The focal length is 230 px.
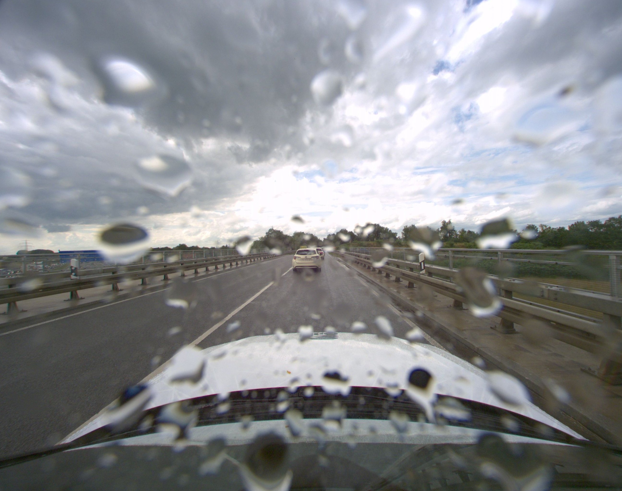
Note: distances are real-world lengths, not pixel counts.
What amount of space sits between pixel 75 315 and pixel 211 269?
10.4 m

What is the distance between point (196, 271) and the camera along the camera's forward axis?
1369cm

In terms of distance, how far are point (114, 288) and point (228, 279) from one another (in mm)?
4143

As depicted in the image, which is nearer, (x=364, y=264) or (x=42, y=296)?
(x=42, y=296)

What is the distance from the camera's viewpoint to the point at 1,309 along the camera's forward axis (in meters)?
5.94

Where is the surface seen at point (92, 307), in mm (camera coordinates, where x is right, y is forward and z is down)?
(-5704, 6220, 1615)

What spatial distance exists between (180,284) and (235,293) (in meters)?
3.62

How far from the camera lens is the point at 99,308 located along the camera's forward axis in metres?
6.11

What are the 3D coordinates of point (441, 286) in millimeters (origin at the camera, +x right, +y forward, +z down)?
(2978, 5277, 923)

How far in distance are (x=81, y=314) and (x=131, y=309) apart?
944 millimetres

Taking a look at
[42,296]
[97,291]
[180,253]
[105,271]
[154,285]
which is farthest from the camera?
[180,253]

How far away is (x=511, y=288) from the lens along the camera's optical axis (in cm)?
350

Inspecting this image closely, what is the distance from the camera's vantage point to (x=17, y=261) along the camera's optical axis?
8156mm

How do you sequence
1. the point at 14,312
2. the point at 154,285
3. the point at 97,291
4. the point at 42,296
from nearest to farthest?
the point at 14,312 < the point at 42,296 < the point at 97,291 < the point at 154,285

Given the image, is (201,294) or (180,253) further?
(180,253)

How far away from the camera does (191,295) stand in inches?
301

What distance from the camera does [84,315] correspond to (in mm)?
5581

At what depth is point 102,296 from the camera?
23.8 feet

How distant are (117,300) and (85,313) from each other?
166 centimetres

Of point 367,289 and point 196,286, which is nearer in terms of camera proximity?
point 367,289

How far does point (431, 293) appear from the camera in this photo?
20.8ft

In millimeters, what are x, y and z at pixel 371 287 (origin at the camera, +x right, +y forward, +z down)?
(2170, 8261, 1487)

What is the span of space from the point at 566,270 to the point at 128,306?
106m
